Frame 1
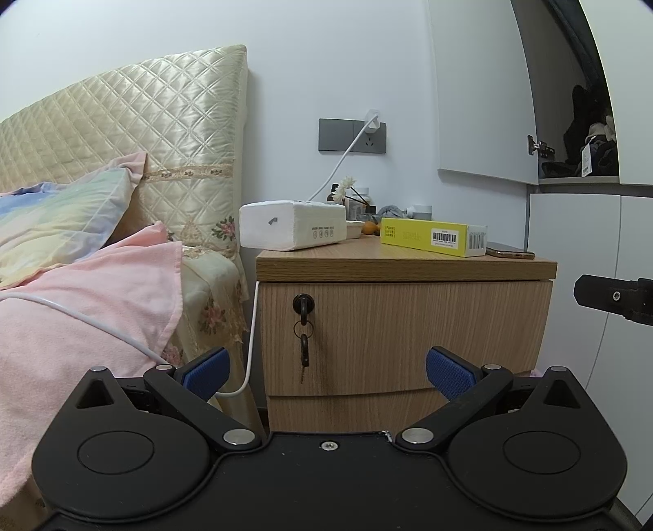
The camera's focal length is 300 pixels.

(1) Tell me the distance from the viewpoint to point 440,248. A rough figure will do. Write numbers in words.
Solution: Thirty-six centimetres.
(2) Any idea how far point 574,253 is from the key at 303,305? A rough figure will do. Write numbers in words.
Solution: Seventy-one centimetres.
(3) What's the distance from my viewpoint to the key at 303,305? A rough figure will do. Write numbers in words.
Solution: Thirty-one centimetres.
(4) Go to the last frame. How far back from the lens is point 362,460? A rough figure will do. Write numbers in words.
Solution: Five centimetres.
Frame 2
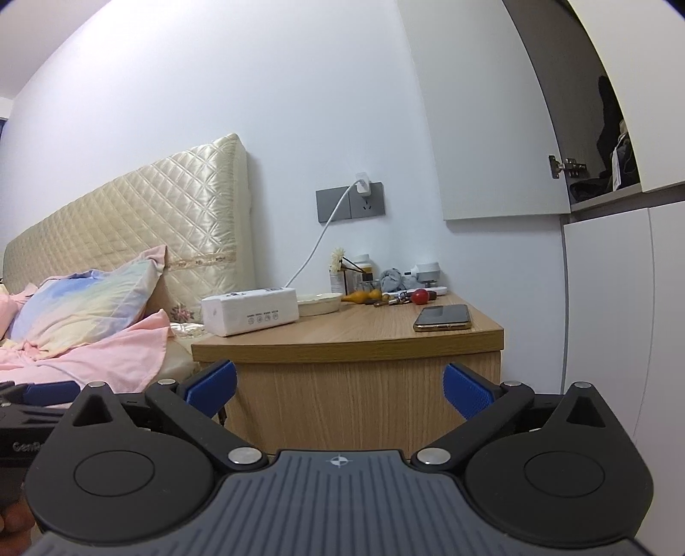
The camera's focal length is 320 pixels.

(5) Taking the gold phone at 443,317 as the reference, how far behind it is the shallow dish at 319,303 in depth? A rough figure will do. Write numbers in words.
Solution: Nineteen centimetres.
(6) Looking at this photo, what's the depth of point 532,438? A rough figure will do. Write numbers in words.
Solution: Six centimetres.
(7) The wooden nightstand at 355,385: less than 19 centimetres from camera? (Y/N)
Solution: N.
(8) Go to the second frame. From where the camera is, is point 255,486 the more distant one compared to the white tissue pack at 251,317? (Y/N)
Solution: N.
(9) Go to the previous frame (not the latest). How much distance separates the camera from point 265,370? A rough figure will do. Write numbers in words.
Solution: Thirty-three centimetres.
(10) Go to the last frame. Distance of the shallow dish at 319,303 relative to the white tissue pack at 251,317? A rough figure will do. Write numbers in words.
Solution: Fifteen centimetres.
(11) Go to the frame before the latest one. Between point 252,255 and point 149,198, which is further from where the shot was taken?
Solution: Point 252,255.
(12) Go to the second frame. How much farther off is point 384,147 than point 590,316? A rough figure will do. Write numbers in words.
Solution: Twenty centimetres.
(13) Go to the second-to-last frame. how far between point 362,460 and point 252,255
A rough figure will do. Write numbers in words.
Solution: Seventy centimetres.
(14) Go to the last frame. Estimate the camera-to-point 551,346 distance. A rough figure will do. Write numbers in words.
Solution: Seventy centimetres.
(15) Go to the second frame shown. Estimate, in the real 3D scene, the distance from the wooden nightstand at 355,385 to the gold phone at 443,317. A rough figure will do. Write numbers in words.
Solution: Fourteen centimetres.
